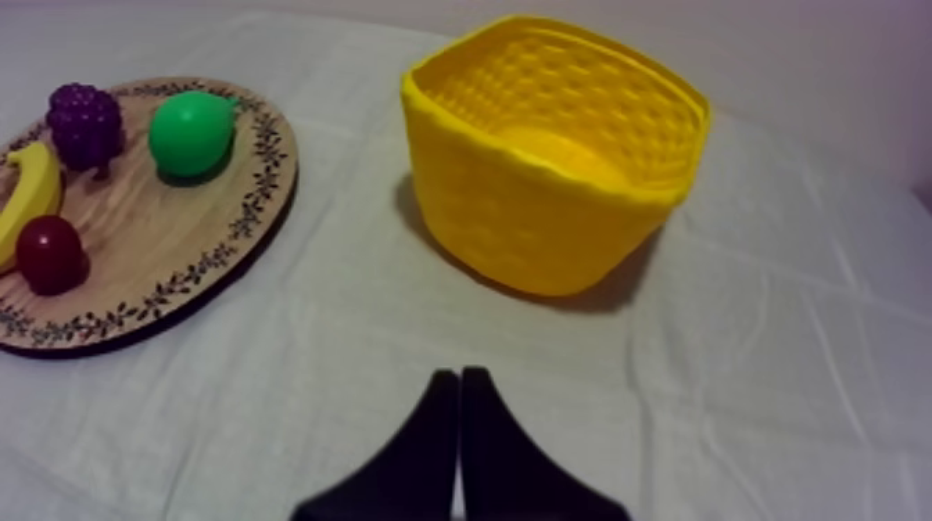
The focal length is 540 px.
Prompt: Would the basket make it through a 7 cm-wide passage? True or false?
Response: False.

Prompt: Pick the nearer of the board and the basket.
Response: The basket.

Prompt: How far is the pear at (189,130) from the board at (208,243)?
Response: About 8.5 cm.

